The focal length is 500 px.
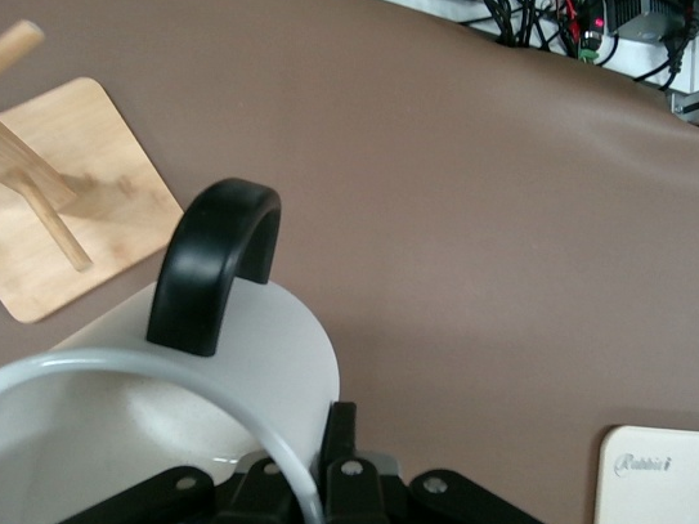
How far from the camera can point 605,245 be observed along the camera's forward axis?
0.607 m

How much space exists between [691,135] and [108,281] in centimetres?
73.1

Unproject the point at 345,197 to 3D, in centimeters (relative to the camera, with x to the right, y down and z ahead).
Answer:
(-0.4, -6.6, 51.3)

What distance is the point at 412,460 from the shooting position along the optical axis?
516mm

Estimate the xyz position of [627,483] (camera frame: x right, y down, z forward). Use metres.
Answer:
(0.333, 0.265, 0.589)

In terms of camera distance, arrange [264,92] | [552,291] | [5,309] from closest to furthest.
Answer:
[5,309] → [264,92] → [552,291]

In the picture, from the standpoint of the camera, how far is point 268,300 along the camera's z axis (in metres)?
0.158

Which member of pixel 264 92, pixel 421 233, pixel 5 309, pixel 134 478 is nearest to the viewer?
pixel 134 478

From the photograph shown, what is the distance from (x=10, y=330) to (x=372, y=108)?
39.4 centimetres

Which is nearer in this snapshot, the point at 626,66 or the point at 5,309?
the point at 5,309

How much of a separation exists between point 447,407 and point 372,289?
0.497 feet

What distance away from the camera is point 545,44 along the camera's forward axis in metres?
0.604

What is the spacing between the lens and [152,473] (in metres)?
0.180

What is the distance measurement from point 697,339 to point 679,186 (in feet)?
0.664

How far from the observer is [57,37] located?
44.2cm

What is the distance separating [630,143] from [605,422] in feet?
1.147

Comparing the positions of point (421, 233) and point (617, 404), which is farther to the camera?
point (617, 404)

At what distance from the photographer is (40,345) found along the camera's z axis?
42.5 cm

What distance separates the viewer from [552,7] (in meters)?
0.608

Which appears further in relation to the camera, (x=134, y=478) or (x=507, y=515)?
(x=134, y=478)

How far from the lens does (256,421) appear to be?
108 mm

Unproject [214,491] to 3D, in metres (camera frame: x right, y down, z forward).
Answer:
(-0.032, 0.054, 0.118)

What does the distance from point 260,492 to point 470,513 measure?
0.150 ft
